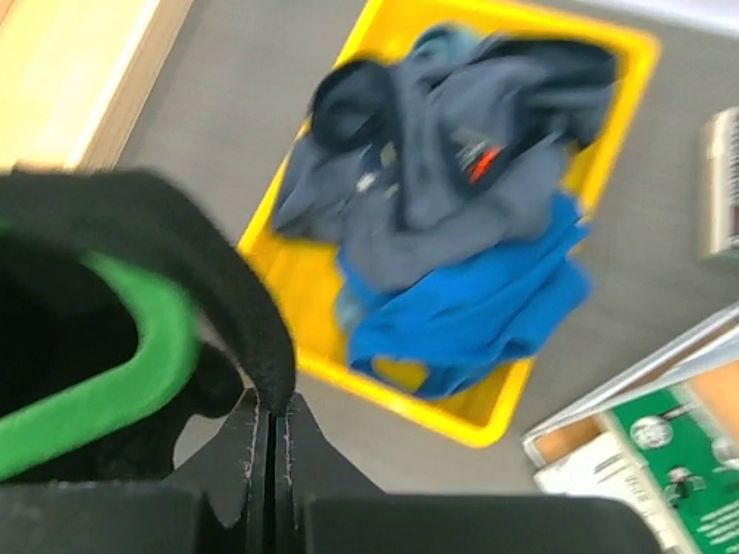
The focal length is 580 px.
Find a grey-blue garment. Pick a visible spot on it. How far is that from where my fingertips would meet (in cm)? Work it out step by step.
Where the fingertips would meet: pixel (275, 404), depth ≈ 14.9 cm
Grey-blue garment: pixel (409, 206), depth ≈ 41.4 cm
Ahead = object depth - fingertip depth = 41.4 - 14.9 = 26.5 cm
Right of the fingertips ≈ 9.2 cm
Down from the fingertips ≈ -11.0 cm
Distance = √(ahead² + right² + down²) = √(26.5² + 9.2² + (-11.0)²) = 30.1 cm
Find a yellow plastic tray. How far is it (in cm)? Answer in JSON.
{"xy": [294, 268], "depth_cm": 52.8}
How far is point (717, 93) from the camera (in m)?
0.517
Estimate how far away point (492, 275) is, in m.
0.408
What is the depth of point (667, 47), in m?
0.538
